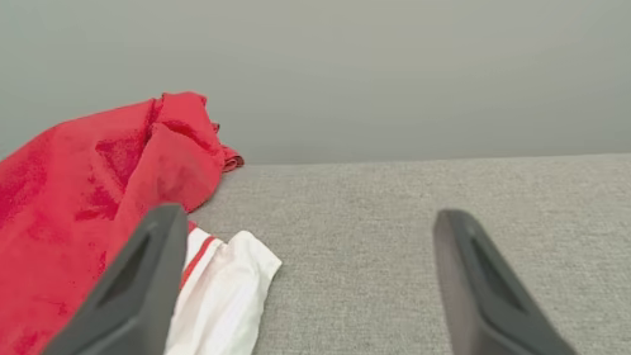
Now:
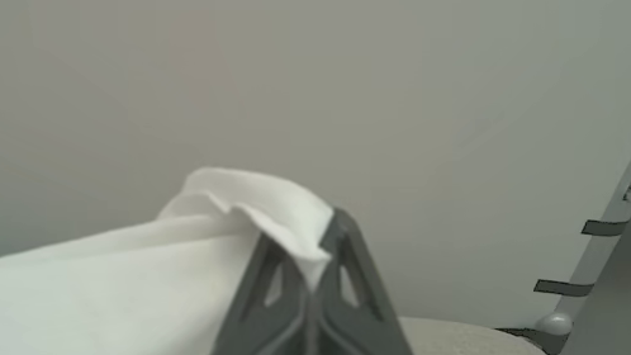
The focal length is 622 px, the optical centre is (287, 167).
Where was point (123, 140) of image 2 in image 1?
[361, 4]
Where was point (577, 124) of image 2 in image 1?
out of view
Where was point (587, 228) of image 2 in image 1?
out of view
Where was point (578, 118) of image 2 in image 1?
out of view
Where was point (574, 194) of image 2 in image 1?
out of view
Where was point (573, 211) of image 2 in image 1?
out of view
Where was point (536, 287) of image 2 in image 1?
out of view
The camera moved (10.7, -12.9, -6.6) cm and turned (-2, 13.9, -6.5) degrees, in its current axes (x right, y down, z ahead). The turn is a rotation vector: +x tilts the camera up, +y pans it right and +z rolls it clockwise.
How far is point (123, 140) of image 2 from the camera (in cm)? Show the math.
Match in image 1: (361, 4)
Lens distortion: small
Without the rotation = (361, 4) rotated by (2, -13.9, 6.5) degrees = (229, -18)
Shift in y = -18 - 140 = -158 px
Pixels from centre = -18 - 167 = -185 px
Depth = (focal length × move down - pixels from centre × move ahead) / shift = (622 × (-12.9) - (-185) × (-6.6)) / (-158) = (-8023.8 - 1221) / (-158) = -9244.8 / (-158) = 58.5 cm
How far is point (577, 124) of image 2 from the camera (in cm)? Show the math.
Match in image 1: out of view, so can't triangulate
Depth by eye ≈ 54.2 cm
